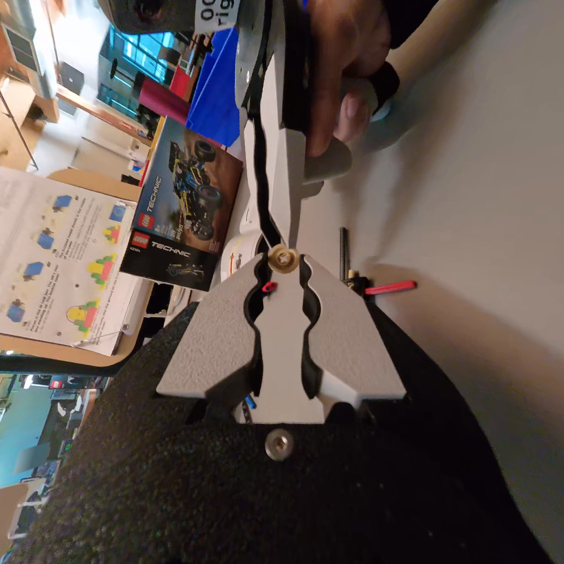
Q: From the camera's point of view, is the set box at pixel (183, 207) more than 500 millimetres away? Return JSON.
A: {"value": false}
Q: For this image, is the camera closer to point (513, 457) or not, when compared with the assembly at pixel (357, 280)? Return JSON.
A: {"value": true}
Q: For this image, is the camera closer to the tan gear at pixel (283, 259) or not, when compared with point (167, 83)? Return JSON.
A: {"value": true}
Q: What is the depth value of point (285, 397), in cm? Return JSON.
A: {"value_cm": 21.1}
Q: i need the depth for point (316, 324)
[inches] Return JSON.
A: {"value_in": 3.4}
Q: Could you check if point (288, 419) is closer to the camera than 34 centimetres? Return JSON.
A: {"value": true}
